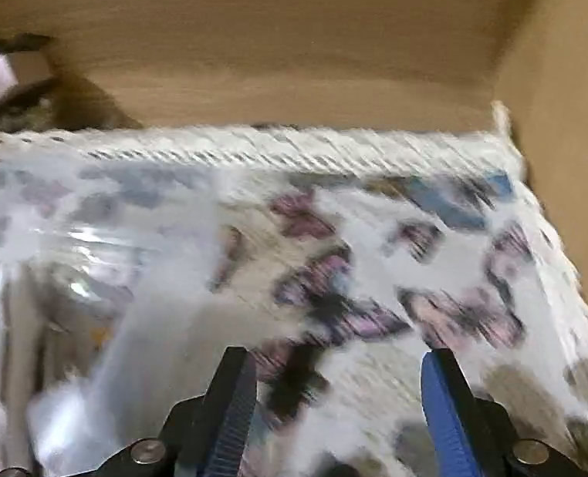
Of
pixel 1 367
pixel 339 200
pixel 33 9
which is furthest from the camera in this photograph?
pixel 33 9

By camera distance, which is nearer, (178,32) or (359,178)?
(359,178)

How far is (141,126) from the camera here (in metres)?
0.47

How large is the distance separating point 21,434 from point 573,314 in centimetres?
29.6

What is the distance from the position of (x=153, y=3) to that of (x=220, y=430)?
403 mm

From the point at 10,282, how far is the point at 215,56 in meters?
0.27

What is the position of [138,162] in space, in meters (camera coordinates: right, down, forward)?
(-0.130, -0.062, 0.378)

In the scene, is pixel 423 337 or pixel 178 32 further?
pixel 178 32

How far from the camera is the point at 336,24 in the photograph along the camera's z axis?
0.38m

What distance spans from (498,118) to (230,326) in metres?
0.24

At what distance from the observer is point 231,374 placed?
101 mm

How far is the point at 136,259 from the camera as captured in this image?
0.31 metres

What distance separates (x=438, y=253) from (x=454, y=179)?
2.97 inches

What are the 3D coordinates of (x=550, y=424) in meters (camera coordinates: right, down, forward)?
(0.130, 0.096, 0.206)

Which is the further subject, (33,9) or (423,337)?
(33,9)

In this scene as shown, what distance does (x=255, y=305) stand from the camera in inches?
11.10

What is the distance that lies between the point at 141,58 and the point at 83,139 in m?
0.10

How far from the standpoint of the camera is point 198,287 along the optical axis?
293 millimetres

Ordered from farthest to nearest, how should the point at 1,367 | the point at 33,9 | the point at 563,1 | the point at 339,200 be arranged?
the point at 33,9 > the point at 339,200 > the point at 563,1 > the point at 1,367

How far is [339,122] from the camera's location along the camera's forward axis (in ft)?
1.47

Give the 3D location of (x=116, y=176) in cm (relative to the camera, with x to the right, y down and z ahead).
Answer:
(-14.5, -5.0, 36.9)

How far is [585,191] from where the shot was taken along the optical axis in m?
0.23

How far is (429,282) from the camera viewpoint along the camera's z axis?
288 mm
